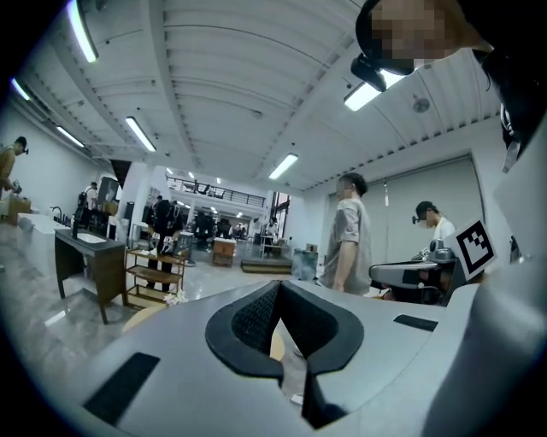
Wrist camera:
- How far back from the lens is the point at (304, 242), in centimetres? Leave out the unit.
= 411.4
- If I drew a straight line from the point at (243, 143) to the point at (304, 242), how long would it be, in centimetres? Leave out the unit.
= 332.9
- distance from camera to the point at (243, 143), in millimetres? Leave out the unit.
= 2369
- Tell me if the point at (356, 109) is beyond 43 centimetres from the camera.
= Yes.
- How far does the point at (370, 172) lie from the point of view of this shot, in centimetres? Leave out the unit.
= 223.6
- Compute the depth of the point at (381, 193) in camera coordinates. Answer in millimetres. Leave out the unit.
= 2206
